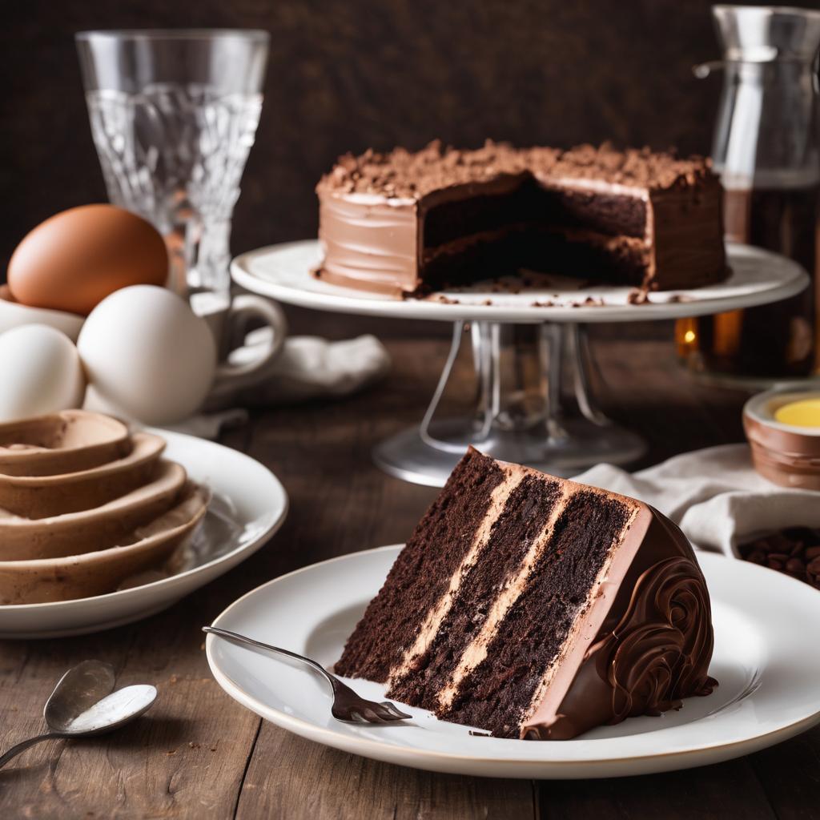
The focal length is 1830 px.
Operator: Quick check: width of the crystal glass seen at x=177, y=135? Report lengths in mm. Reply in plain English.
Robot: Something like 89 mm.
Operator: What is the maximum extent of the chocolate layer cake seen at x=520, y=217? Report lengths in mm. Reply in plain English.
Robot: About 203 mm, I think.
Operator: How long do you think the cake stand seen at x=518, y=355 is? Report lengths in mm. Reply in plain English.
Robot: Around 275 mm long.
Operator: Checking: how far is the crystal glass seen at x=177, y=135 from the chocolate layer cake seen at x=520, y=217? Report lengths in mm. Reply in plain English.
Robot: That's roughly 192 mm.
